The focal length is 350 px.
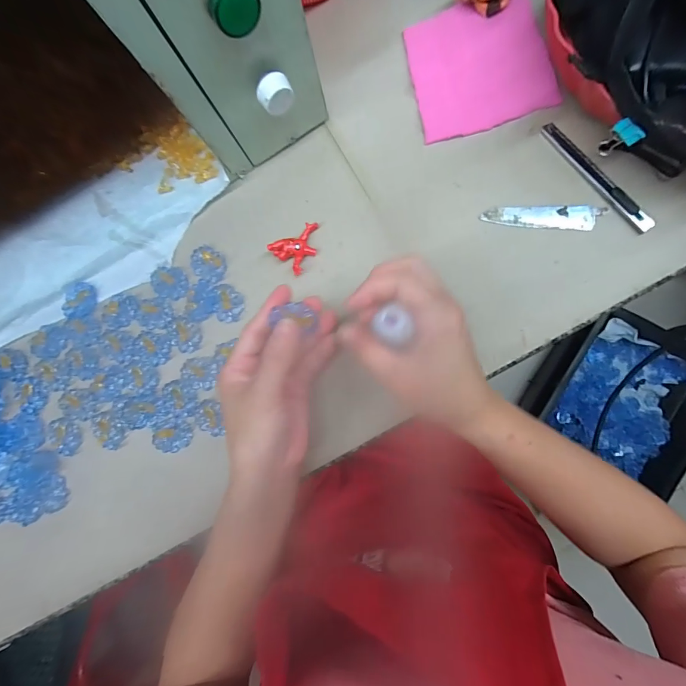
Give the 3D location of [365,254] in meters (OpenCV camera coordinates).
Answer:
(0.021, -0.082, 0.328)

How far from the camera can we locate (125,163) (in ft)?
1.097

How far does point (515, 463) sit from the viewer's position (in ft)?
0.813

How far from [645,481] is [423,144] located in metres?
0.965

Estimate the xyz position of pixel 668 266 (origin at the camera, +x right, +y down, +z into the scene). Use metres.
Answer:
(0.278, -0.065, 0.301)

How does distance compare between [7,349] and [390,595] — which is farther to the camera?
[7,349]

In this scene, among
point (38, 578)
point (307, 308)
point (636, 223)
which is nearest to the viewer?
point (307, 308)

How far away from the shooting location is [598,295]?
30.6 cm

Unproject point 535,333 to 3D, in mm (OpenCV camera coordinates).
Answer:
(169, -8, 310)

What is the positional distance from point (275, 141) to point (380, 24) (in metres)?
0.151

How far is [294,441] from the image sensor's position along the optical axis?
0.254 meters

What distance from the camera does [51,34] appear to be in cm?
29.0

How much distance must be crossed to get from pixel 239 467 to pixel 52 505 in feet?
0.785

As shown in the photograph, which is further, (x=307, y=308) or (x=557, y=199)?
(x=557, y=199)

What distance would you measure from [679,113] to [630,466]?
843mm

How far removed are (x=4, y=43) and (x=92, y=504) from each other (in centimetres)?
49.7

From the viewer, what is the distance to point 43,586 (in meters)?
0.436

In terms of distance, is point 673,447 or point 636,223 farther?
point 673,447

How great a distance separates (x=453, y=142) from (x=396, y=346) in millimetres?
220

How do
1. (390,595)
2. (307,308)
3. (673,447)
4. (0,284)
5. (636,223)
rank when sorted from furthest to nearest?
(673,447)
(0,284)
(636,223)
(307,308)
(390,595)

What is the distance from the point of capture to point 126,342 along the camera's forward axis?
343mm

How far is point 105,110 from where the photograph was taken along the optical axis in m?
0.324

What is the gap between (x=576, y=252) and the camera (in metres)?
0.308
